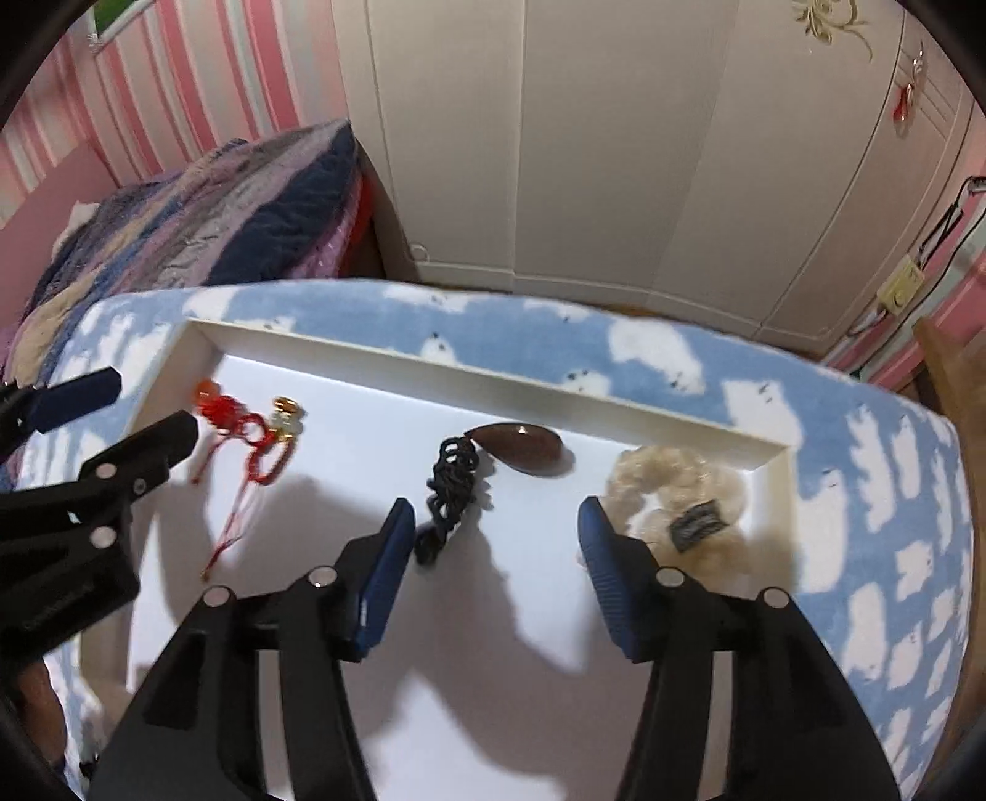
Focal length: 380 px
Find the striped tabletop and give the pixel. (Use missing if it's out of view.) missing
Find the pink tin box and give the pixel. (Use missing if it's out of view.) missing
How wide should I open the fingers to get around the dark brown drop-shaped pendant? [millimeters] Tell me briefly. (Use missing if it's out of view.) 20 millimetres
